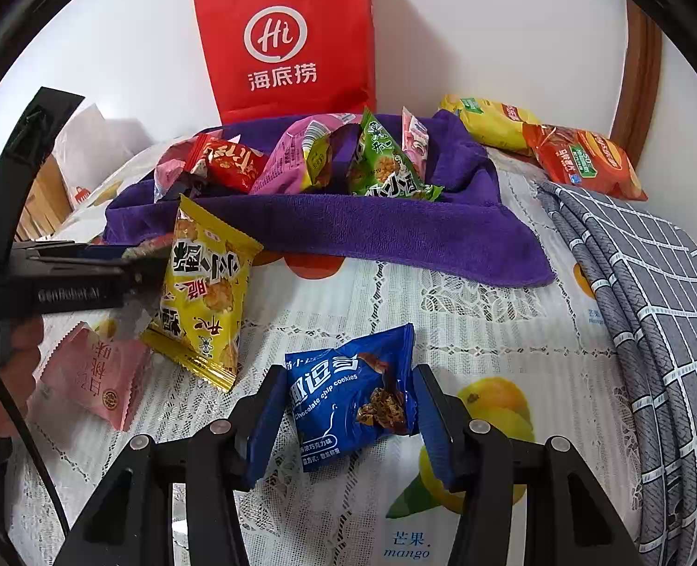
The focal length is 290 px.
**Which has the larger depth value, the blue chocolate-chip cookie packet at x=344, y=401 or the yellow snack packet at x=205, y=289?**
the yellow snack packet

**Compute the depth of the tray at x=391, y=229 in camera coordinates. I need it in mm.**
158 mm

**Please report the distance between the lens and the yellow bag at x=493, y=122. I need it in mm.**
295 mm

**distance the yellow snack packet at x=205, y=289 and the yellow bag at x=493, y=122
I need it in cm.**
37.5 cm

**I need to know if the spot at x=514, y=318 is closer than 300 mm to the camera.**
yes

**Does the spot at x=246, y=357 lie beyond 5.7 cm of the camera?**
yes

